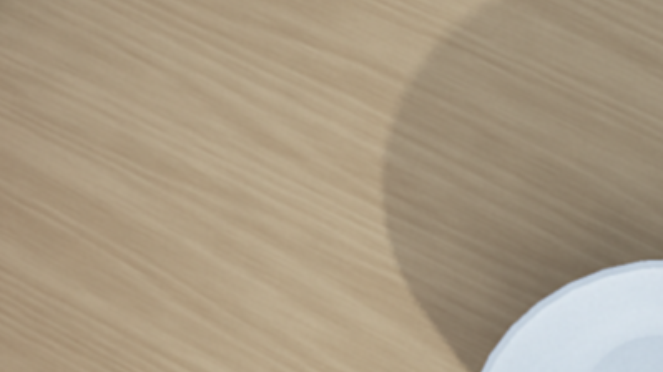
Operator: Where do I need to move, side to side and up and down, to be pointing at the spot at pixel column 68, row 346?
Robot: 16.0 cm left; 19.3 cm down
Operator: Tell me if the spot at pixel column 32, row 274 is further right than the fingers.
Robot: no
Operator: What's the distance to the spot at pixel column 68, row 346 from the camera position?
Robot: roughly 42.8 cm
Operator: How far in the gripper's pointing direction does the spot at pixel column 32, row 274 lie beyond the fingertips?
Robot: roughly 28.8 cm
